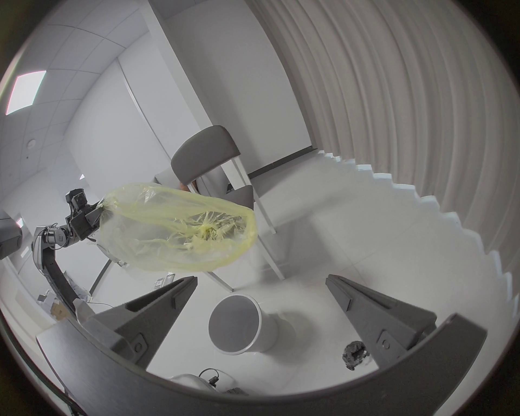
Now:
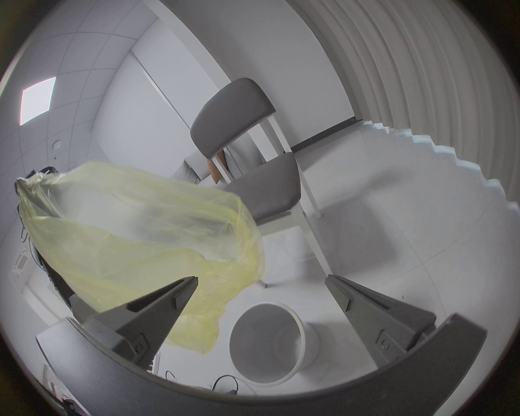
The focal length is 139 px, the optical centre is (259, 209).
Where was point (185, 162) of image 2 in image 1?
[155, 178]
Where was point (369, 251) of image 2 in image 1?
[311, 257]
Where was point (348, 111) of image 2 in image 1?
[306, 141]
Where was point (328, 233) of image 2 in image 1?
[281, 245]
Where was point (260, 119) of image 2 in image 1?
[228, 159]
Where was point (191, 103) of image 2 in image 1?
[166, 122]
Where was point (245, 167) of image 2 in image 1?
[213, 190]
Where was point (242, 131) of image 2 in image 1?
[213, 166]
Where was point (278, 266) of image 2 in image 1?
[242, 274]
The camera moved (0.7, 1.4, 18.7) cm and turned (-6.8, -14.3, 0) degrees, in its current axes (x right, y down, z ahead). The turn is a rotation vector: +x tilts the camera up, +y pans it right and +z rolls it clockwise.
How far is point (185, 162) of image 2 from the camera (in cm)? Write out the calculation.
Match in image 1: (155, 178)
Lens distortion: too large to triangulate
Depth ≈ 174.8 cm
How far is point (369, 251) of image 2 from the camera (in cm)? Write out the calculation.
Match in image 1: (311, 257)
Lens distortion: too large to triangulate
Depth ≈ 47.2 cm
